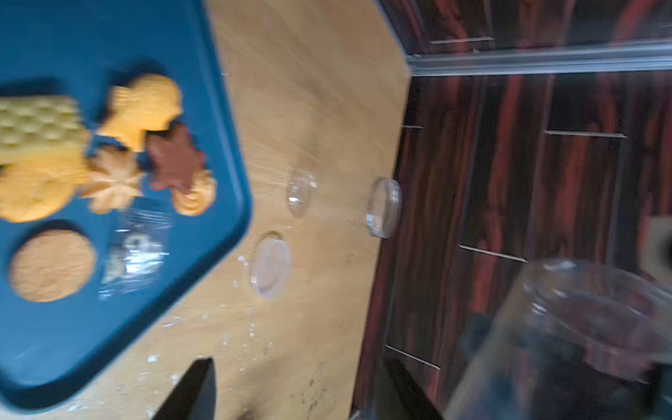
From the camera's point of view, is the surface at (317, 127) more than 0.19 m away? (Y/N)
Y
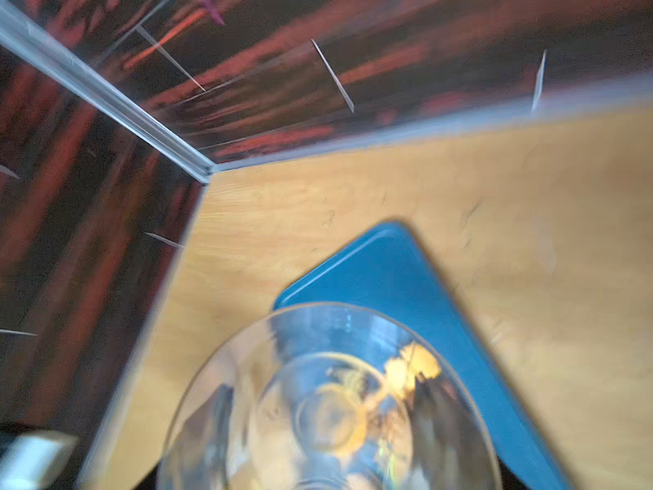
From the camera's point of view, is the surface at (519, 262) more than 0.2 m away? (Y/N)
Y
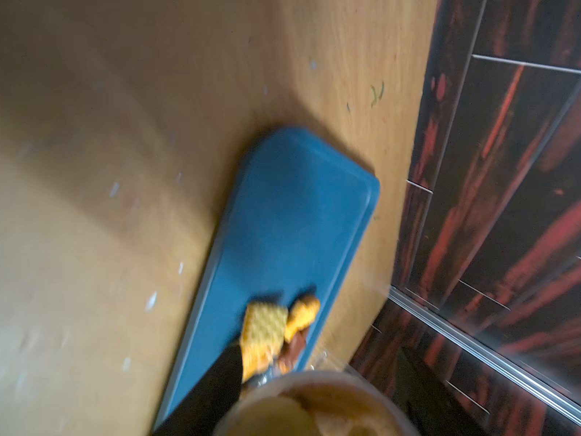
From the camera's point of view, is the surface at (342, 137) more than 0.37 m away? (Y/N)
N
